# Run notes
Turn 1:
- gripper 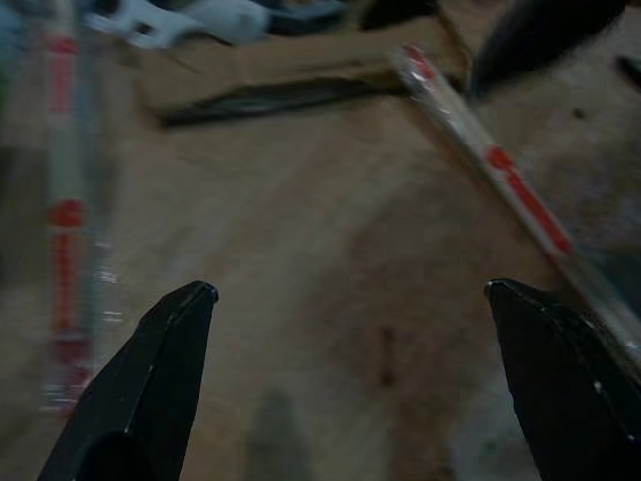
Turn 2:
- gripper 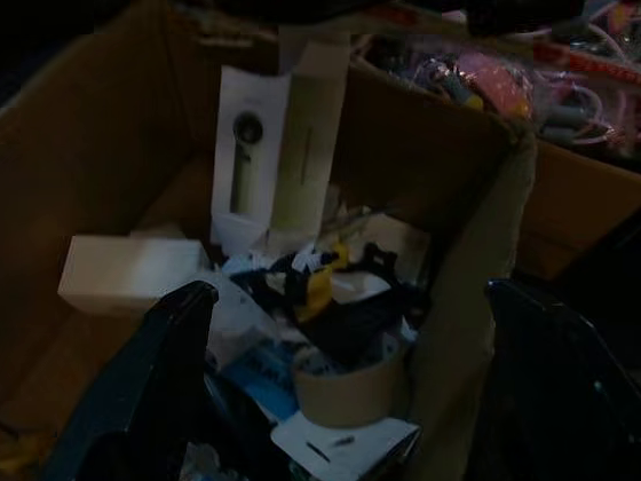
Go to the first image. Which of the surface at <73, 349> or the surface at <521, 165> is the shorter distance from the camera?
surface at <73, 349>
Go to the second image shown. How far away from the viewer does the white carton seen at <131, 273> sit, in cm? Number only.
31.5
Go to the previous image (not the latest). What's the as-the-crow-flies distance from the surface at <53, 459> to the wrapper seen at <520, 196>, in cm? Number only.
16.5
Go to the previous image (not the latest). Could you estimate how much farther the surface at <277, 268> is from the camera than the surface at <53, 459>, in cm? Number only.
9.5
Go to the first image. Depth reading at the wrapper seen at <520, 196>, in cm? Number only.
17.6
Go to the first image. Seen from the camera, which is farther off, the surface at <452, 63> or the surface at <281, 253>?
surface at <452, 63>
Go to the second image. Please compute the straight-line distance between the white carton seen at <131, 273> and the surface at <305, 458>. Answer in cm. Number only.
16.6
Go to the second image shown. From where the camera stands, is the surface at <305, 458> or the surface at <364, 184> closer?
surface at <305, 458>
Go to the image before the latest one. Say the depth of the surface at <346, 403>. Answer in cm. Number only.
13.6
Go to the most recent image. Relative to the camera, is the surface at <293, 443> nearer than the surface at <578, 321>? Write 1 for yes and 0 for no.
0
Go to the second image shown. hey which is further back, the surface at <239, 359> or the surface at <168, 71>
surface at <168, 71>
